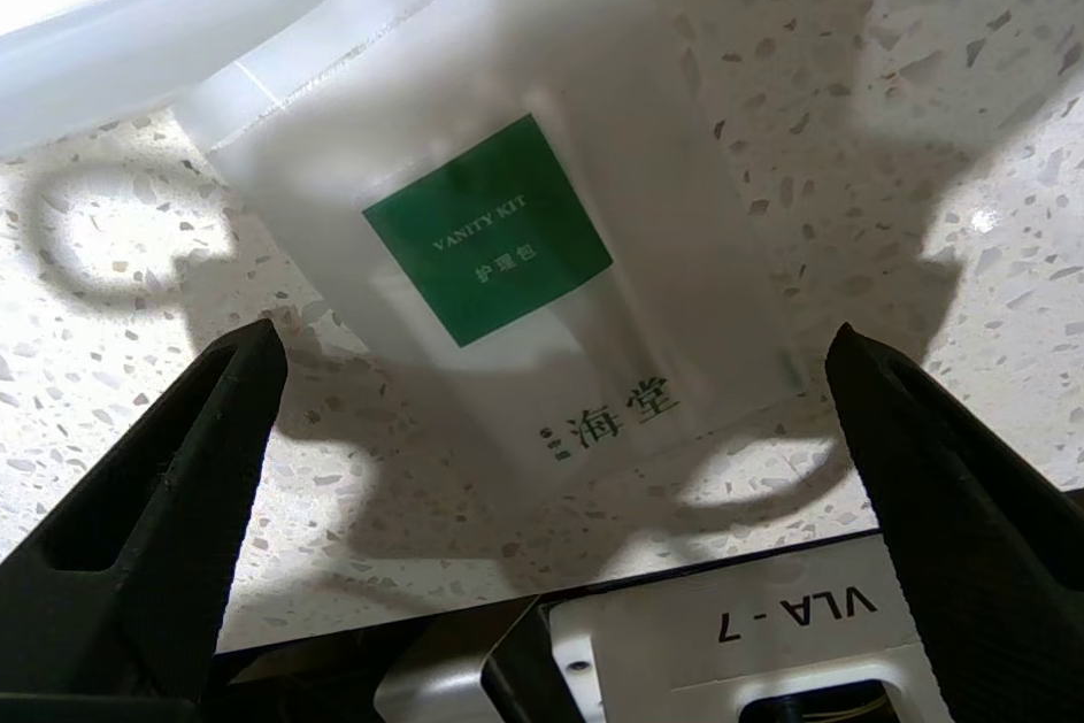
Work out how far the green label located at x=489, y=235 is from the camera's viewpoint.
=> 12.0 cm.
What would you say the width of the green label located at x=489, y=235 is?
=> 3.0 cm.
